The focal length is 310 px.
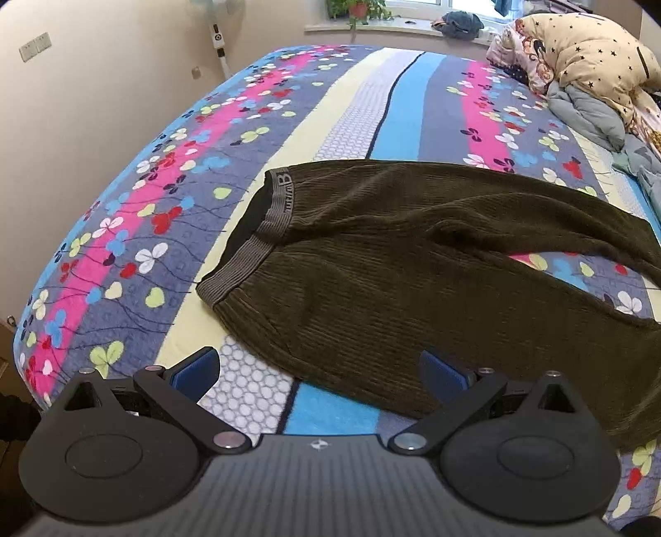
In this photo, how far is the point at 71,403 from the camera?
64mm

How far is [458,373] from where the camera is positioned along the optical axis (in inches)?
3.97

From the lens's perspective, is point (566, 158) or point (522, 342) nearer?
point (522, 342)

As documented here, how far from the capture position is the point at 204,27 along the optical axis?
1473 millimetres

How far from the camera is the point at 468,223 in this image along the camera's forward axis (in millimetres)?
406

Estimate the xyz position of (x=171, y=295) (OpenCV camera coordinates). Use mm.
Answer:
(-225, 29, 422)

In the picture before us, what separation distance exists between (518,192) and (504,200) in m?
0.046

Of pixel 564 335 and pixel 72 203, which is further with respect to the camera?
pixel 72 203

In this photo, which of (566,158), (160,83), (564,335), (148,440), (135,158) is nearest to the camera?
(148,440)

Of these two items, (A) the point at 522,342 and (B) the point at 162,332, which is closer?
(A) the point at 522,342

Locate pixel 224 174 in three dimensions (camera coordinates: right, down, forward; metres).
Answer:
(-0.205, -0.213, 0.600)

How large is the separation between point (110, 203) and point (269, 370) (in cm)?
58.4

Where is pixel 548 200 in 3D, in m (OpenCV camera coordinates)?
(0.417, -0.138, 0.442)

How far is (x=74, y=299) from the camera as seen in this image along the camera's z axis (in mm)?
435

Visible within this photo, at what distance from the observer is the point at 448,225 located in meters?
0.401

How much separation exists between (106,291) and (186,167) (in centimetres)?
35.2

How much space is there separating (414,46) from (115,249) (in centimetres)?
195.1

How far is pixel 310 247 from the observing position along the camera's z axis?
17.09 inches

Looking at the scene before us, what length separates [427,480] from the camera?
0.153 ft

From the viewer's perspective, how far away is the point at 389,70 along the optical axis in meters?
0.946

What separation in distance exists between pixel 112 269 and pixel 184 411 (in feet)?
1.737

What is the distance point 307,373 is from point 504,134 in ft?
2.524

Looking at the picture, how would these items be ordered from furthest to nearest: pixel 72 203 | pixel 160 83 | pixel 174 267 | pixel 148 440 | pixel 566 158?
pixel 160 83 > pixel 72 203 > pixel 566 158 > pixel 174 267 > pixel 148 440
